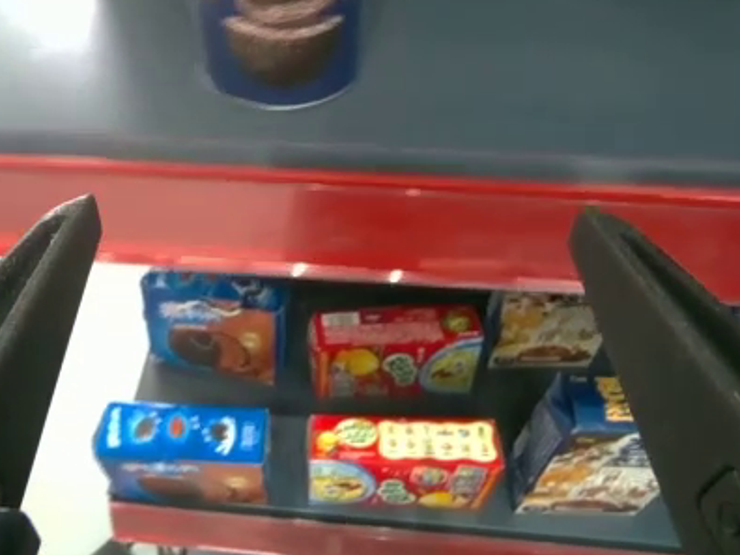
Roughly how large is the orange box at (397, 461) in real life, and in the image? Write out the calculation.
Real span ~ 15.2 cm
Endpoints: (308, 459), (504, 464)
Span in the image = sqrt((504 - 308)**2 + (464 - 459)**2) = 196 px
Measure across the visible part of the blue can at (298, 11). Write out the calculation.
Real span ~ 6.0 cm
Endpoints: (197, 11), (359, 11)
Span in the image = 359 - 197 = 162 px
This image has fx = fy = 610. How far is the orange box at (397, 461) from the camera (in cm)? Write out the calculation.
Depth = focal length * real span / span in the image = 610 * 15.2 / 196 = 47.3 cm
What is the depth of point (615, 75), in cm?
25.0
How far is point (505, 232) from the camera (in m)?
0.223
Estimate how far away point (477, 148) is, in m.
0.221
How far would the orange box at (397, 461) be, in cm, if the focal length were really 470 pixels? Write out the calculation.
Depth = focal length * real span / span in the image = 470 * 15.2 / 196 = 36.4 cm
